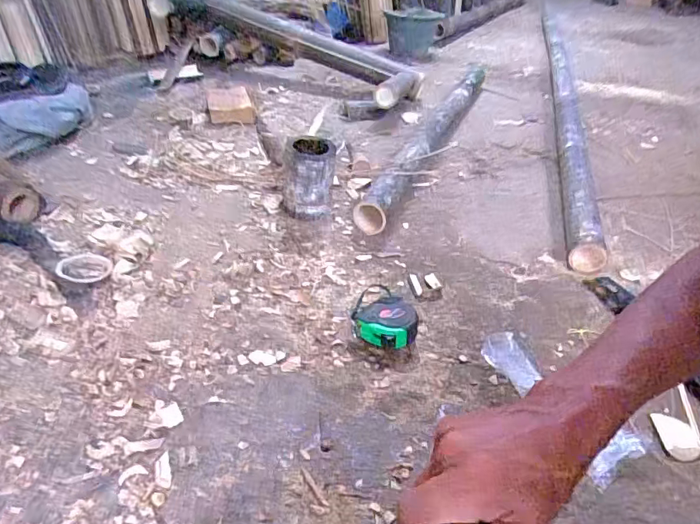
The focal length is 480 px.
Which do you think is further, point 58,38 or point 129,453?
point 58,38

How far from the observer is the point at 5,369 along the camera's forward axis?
60.2 centimetres

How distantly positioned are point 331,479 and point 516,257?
0.557m

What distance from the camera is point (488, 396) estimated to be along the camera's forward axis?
2.107 ft

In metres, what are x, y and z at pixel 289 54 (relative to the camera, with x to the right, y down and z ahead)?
(-0.198, -0.681, 1.566)

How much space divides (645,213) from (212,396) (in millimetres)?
997

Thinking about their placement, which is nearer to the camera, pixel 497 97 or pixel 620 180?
pixel 620 180

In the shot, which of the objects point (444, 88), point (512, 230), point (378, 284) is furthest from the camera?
point (444, 88)

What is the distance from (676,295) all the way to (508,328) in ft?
1.271

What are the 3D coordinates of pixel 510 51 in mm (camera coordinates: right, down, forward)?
(656, -861, 1957)

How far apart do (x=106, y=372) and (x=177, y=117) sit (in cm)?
83.5

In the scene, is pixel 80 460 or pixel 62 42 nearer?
pixel 80 460

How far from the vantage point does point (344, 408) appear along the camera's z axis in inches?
23.97

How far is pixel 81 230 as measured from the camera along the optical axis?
33.10 inches

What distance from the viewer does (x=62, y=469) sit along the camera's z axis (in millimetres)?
506

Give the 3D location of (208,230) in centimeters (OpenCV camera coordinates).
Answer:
(-26.1, -5.9, 87.9)

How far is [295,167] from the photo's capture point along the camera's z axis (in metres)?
0.878

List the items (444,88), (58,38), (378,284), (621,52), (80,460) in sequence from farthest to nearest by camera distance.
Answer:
(621,52), (444,88), (58,38), (378,284), (80,460)

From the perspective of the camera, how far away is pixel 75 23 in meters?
1.313

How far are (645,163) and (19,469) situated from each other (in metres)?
1.444

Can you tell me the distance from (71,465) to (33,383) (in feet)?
0.467

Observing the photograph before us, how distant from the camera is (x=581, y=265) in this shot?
862 millimetres

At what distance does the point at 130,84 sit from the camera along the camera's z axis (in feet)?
4.473
